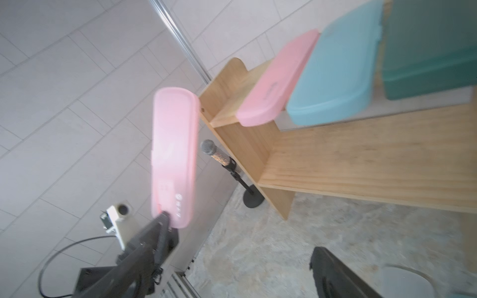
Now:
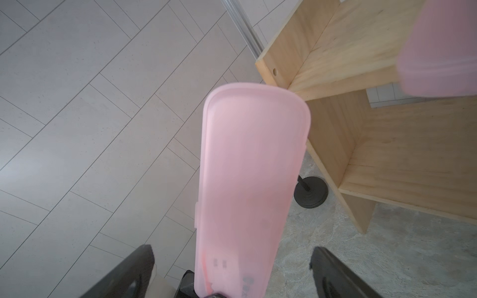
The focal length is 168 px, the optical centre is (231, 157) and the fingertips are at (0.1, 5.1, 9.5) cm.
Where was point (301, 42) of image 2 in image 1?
[220, 93]
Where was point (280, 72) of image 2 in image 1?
[207, 110]
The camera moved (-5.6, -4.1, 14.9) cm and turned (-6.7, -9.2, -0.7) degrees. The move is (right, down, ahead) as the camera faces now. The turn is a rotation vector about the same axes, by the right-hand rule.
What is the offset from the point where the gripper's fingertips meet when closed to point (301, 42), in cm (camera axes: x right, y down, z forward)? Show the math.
Match in image 1: (220, 93)
Lens distortion: small
With the camera's turn undone = (220, 93) rotated by (6.7, 9.2, 0.7) degrees = (248, 69)
Shift in x = 248 - 301 = -53 px
Pixels from centre = 248 - 231 = 17 px
Depth = (focal length · move right - pixels from centre · move ahead) / shift = (168 · (-5.6) - 17 · 14.9) / (-53) = (-940.8 - 253.3) / (-53) = -1194.1 / (-53) = 22.5 cm
Right of the camera ≈ 9.5 cm
Down from the camera ≈ -14.6 cm
Offset = (right, down, depth) - fingertips = (9.5, -14.6, 22.5) - (0.1, 5.1, 9.5) = (9.4, -19.7, 13.0) cm
Between the fingers? no
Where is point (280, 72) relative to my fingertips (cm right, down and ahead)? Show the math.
Match in image 1: (207, 110)
Lens distortion: small
With the camera's turn undone = (207, 110) rotated by (6.7, 9.2, 0.7) degrees = (234, 88)
Shift in x = 234 - 280 = -46 px
Pixels from centre = 234 - 231 = 3 px
Depth = (focal length · move right - pixels from centre · move ahead) / shift = (168 · (-5.6) - 3 · 14.9) / (-46) = (-940.8 - 44.7) / (-46) = -985.5 / (-46) = 21.4 cm
Right of the camera ≈ 6.3 cm
Down from the camera ≈ -10.2 cm
Offset = (right, down, depth) - fingertips = (6.3, -10.2, 21.4) - (0.1, 5.1, 9.5) = (6.2, -15.3, 11.9) cm
Between the fingers? no
